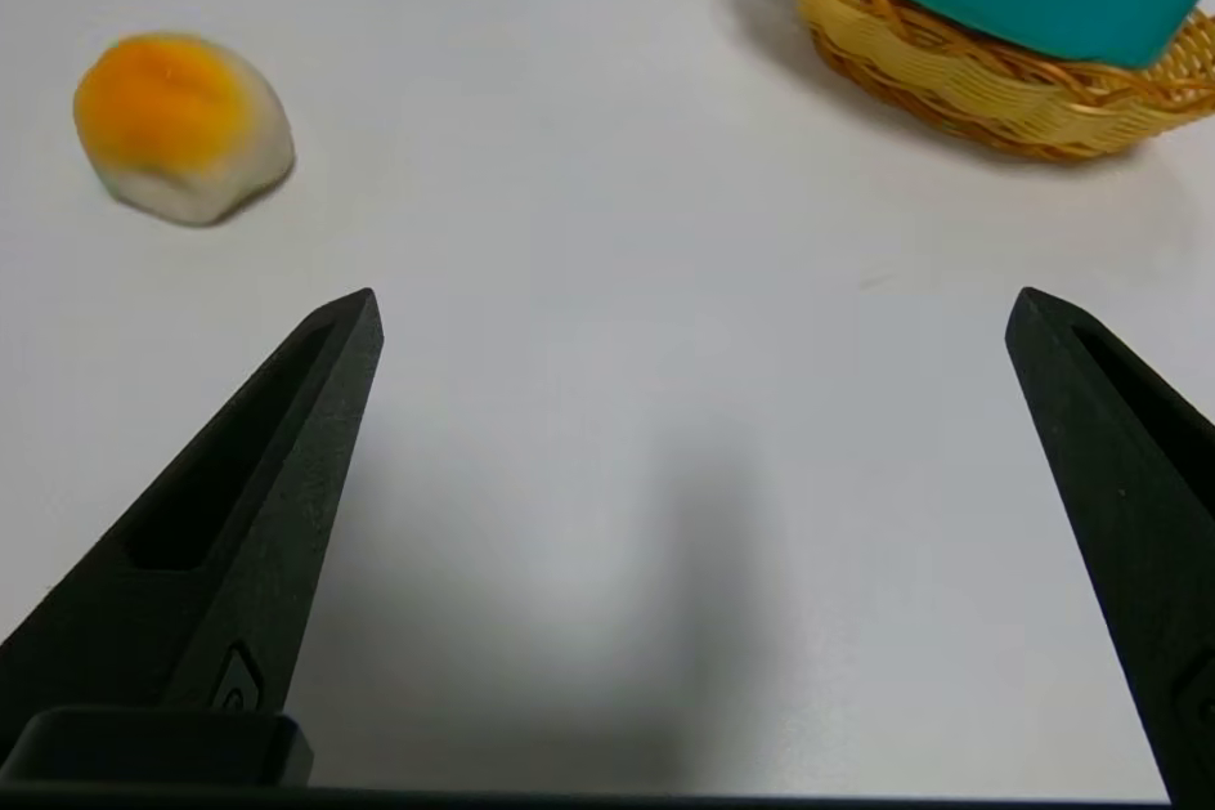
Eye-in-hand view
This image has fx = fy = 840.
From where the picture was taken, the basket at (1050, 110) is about 29.1cm away.
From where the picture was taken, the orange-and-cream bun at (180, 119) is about 24.3cm away.
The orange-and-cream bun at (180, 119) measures 5.8cm across.
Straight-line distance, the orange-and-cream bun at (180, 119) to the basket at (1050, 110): 28.4cm.
